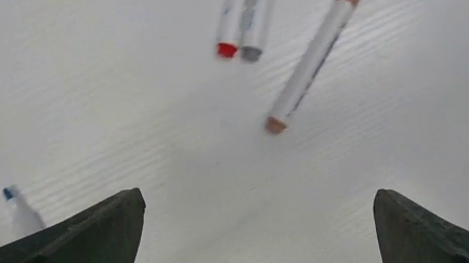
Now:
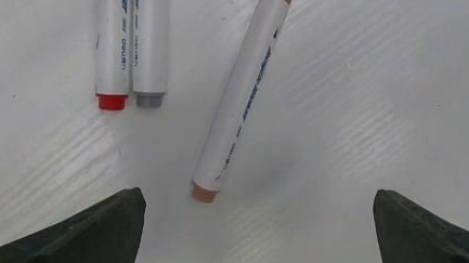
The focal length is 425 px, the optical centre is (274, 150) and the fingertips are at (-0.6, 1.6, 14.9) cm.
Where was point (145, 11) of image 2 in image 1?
out of view
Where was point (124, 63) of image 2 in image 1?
[240, 26]
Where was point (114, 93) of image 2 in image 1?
[231, 43]
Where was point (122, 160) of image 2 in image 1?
[223, 93]
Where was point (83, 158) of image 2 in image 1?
[198, 86]
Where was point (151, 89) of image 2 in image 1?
[256, 45]
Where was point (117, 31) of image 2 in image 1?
[241, 5]
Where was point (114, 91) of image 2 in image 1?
[232, 42]
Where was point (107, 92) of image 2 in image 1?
[228, 41]
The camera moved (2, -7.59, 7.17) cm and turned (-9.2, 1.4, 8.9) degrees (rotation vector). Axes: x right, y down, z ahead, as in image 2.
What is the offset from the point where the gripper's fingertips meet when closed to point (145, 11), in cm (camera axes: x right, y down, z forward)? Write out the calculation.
Match in image 1: out of view, so can't triangulate
Depth by eye ~ 16.7 cm
Right of the camera = (x - centre x) * depth / focal length = (145 - 274) * 16.7 / 425 = -5.1 cm
Down from the camera = (y - centre y) * depth / focal length = (11 - 150) * 16.7 / 425 = -5.5 cm
From the fingertips = (right, down, depth) - fingertips = (-5.1, -5.5, 16.7) - (-0.6, 1.6, 14.9) = (-4.5, -7.1, 1.8) cm
Between the fingers? no
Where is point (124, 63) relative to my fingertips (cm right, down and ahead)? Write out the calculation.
Match in image 1: (240, 26)
Lens distortion: small
Without the rotation = (240, 26) rotated by (9.2, -1.4, -8.9) degrees = (202, -44)
Shift in y = -44 - 63 = -107 px
Pixels from centre = -44 - 150 = -194 px
Depth = (focal length * move down - pixels from centre * move ahead) / shift = (425 * (-7.59) - (-194) * 7.17) / (-107) = (-3225.75 - (-1390.98)) / (-107) = -1834.77 / (-107) = 17.1 cm
Right of the camera = (x - centre x) * depth / focal length = (124 - 274) * 17.1 / 425 = -6.0 cm
Down from the camera = (y - centre y) * depth / focal length = (63 - 150) * 17.1 / 425 = -3.5 cm
From the fingertips = (right, down, depth) - fingertips = (-6.0, -3.5, 17.1) - (-0.6, 1.6, 14.9) = (-5.4, -5.1, 2.2) cm
Between the fingers? no
